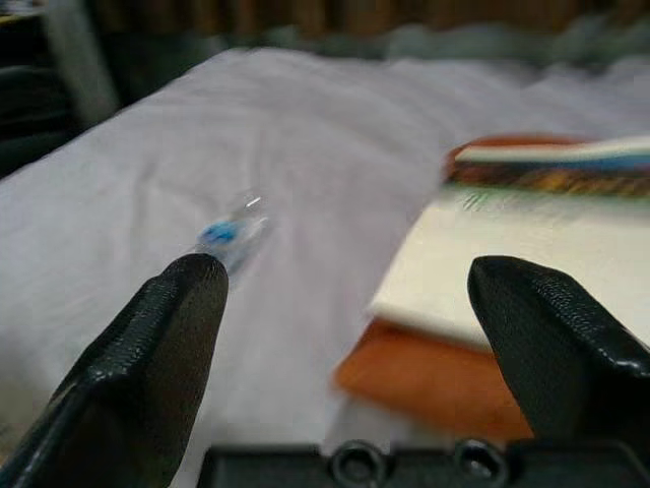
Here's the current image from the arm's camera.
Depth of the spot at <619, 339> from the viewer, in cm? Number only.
6.3

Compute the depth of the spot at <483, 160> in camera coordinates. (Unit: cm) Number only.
41.1

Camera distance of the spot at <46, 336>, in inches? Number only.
17.6

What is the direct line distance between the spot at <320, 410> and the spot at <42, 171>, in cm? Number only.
75.3

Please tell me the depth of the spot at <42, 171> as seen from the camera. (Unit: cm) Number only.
79.4

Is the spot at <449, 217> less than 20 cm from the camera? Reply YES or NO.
NO

